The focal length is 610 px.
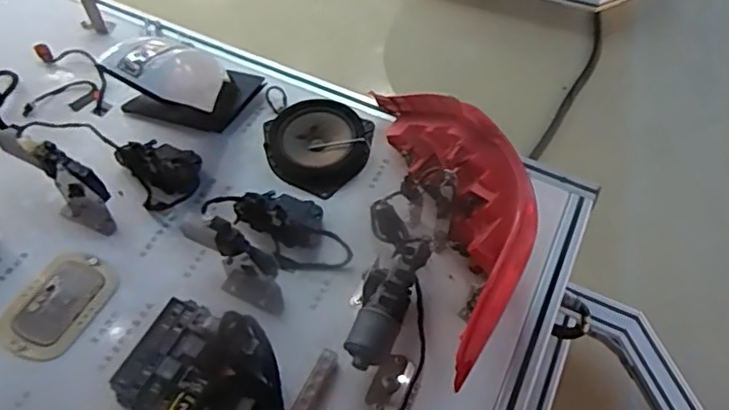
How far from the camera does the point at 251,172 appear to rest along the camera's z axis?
1.023 metres

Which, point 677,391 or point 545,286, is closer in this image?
point 545,286

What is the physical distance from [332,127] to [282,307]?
0.327 meters

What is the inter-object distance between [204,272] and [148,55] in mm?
324

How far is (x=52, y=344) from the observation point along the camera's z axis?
0.865m

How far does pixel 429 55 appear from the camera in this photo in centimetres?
184.5

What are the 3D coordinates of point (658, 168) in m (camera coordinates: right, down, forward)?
(0.751, -0.093, 1.500)

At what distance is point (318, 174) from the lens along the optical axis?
1014 millimetres

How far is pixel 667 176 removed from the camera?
1.475m

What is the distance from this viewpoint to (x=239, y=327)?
79.3 centimetres

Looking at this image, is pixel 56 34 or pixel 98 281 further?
pixel 56 34

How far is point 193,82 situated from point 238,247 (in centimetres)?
27.6

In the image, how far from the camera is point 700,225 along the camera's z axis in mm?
1365

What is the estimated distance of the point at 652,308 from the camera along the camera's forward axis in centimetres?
134.4

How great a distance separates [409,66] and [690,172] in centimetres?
83.5

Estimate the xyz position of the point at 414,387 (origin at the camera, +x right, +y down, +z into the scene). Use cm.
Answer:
(6.8, 24.4, 81.8)

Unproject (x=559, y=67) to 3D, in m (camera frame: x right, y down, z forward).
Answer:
(0.581, -0.412, 1.757)

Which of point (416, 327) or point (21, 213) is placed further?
point (21, 213)

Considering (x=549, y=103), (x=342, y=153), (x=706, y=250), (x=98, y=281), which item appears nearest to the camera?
(x=98, y=281)

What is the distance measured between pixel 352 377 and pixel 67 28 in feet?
2.840

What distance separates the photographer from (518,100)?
5.650 feet

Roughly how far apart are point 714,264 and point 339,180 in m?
0.893

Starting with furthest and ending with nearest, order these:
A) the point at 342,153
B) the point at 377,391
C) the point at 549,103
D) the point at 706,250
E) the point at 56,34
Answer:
the point at 549,103, the point at 706,250, the point at 56,34, the point at 342,153, the point at 377,391
